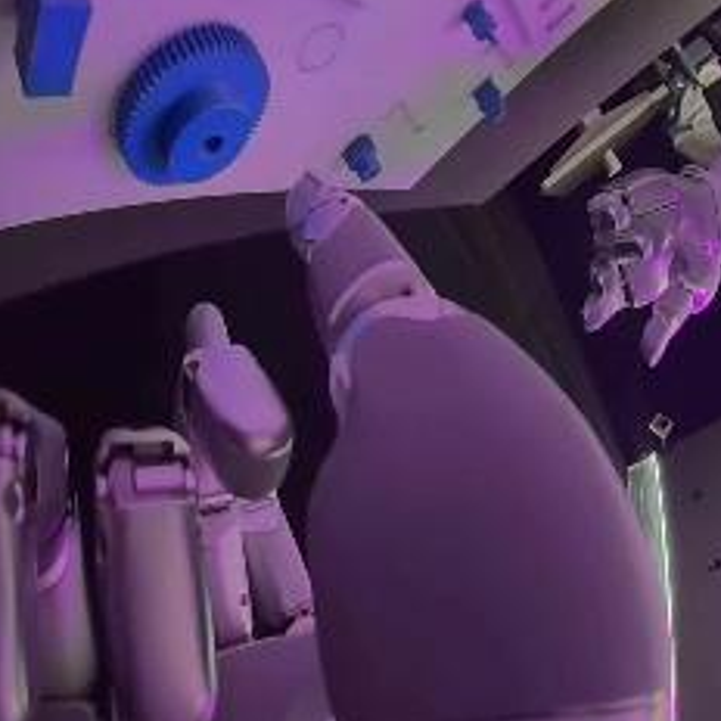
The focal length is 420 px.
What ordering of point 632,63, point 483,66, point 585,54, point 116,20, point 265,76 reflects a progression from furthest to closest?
point 632,63 → point 585,54 → point 483,66 → point 265,76 → point 116,20

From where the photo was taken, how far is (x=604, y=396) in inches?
103.54

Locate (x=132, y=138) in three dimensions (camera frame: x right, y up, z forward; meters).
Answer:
(-0.076, 0.062, 0.122)

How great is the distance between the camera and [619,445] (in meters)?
2.601

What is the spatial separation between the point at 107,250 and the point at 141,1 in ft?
0.400

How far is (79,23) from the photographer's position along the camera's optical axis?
0.066 metres

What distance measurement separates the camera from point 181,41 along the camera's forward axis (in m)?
0.113

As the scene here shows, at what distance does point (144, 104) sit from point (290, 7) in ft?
0.201

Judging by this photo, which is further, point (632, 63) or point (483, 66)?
point (632, 63)

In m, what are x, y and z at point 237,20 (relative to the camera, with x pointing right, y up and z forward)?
(-0.041, 0.096, 0.125)

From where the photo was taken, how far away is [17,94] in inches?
3.45

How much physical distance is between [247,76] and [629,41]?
50.4 centimetres

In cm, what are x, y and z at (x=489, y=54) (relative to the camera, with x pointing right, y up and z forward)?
(9.2, 17.1, 26.0)

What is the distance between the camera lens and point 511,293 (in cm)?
171.7

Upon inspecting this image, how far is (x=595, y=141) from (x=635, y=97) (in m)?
0.217

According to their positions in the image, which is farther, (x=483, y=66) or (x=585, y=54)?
(x=585, y=54)

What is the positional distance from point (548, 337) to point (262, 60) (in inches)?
82.31

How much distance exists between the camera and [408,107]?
0.262 m

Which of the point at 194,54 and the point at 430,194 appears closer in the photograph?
the point at 194,54

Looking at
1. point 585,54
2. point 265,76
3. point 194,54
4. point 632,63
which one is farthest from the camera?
point 632,63

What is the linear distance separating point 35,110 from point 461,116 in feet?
1.032

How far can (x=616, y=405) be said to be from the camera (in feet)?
8.573

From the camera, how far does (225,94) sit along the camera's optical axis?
5.15 inches
